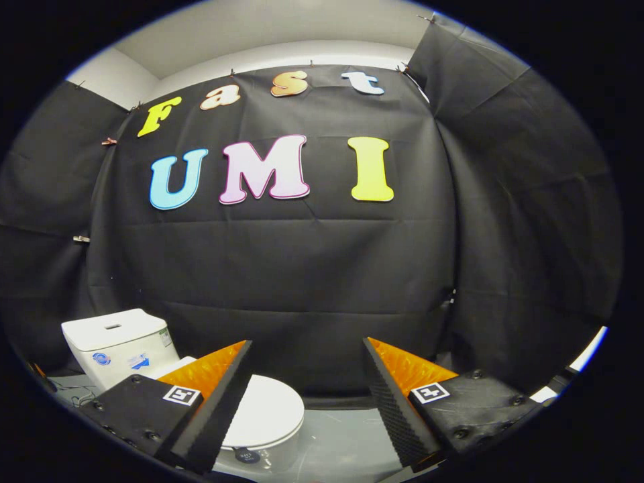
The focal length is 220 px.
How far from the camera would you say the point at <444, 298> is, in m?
~0.765 m

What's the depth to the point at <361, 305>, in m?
~0.768 m

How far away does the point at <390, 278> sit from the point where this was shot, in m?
~0.771 m

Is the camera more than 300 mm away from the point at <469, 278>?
Yes

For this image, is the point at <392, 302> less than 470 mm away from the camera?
No

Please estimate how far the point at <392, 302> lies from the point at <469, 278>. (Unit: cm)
~32.3 cm

